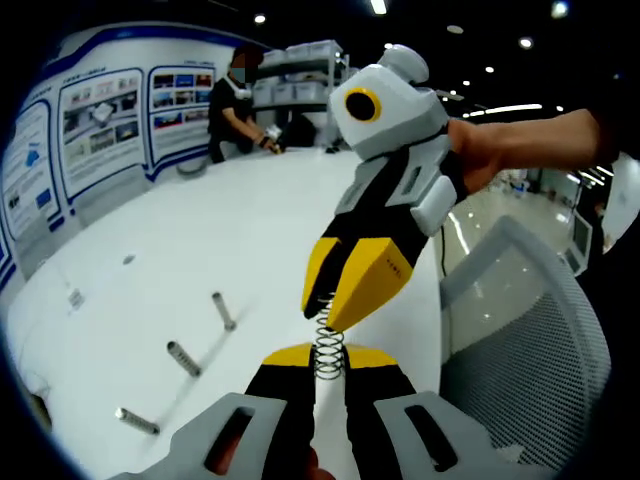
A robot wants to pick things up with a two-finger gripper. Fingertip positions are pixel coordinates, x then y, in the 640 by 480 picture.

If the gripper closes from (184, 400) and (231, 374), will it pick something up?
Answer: No

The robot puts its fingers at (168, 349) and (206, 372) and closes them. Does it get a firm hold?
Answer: Yes

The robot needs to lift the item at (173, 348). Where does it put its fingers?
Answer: [[166, 369], [204, 350]]

